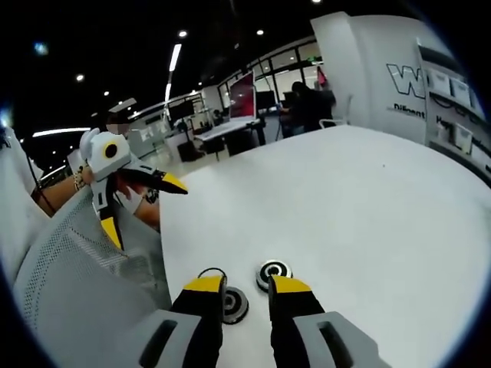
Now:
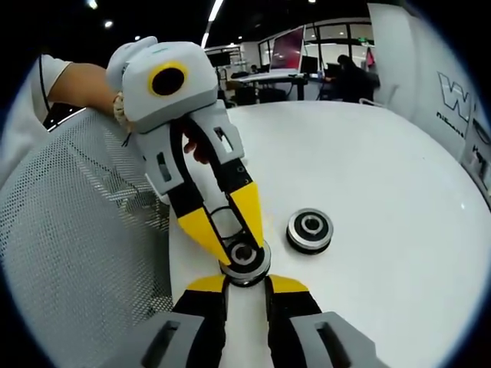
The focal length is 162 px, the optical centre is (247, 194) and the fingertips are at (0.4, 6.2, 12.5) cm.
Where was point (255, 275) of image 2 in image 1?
[237, 316]
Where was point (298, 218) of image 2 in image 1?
[262, 269]
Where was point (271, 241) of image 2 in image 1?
[246, 290]
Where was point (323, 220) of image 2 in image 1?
[282, 266]
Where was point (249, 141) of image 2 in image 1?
[218, 201]
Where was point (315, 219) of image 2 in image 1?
[275, 267]
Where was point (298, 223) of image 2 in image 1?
[263, 272]
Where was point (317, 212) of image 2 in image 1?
[277, 261]
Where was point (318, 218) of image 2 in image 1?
[278, 265]
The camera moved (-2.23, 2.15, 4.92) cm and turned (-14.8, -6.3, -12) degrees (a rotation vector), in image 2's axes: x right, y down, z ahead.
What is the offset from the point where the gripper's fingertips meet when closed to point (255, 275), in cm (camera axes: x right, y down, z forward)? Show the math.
Match in image 1: (237, 316)
Lens distortion: too large to triangulate
Estimated depth ≈ 10.9 cm
Right of the camera ≈ 0.6 cm
Down from the camera ≈ 5.9 cm
Offset = (right, down, depth) - fingertips = (0.6, 5.9, 10.9) - (0.4, 6.2, 12.5) = (0.2, -0.3, -1.6) cm
Between the fingers? yes
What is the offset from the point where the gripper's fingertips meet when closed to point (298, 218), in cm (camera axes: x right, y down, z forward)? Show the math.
Match in image 1: (262, 269)
Lens distortion: small
With the camera's turn undone = (262, 269) rotated by (14.8, 6.3, 12) degrees = (267, 227)
Shift in x = 267 - 298 = -31 px
Pixels from centre = 267 - 247 = 20 px
Depth = (focal length · move right - pixels from centre · move ahead) / shift = (162 · (-2.23) - 20 · 4.92) / (-31) = (-361.26 - 98.4) / (-31) = -459.66 / (-31) = 14.8 cm
Right of the camera ≈ 4.8 cm
Down from the camera ≈ 2.3 cm
Offset = (right, down, depth) - fingertips = (4.8, 2.3, 14.8) - (0.4, 6.2, 12.5) = (4.4, -3.9, 2.3) cm
Between the fingers? no
